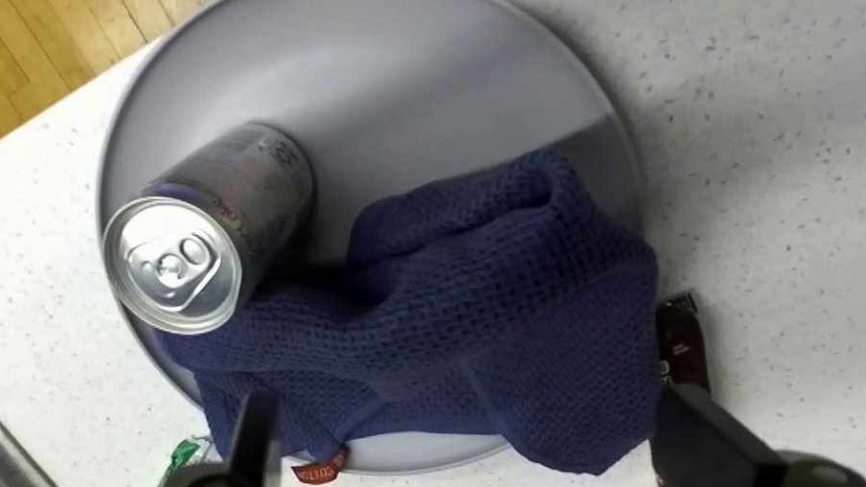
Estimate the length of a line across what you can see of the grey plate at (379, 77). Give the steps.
Real size ≈ 22.9 cm
Opposite edges: (109, 130), (623, 130)
Apparent size = 623 − 109 = 514 px
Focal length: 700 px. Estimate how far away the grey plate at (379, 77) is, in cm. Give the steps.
Distance from the camera = focal length × real size / apparent size = 700 × 22.9 / 514 = 31.2 cm
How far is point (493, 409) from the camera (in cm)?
35.1
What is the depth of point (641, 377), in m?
0.31
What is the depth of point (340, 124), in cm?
32.1
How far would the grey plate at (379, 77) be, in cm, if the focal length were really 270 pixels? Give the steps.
Distance from the camera = focal length × real size / apparent size = 270 × 22.9 / 514 = 12.0 cm
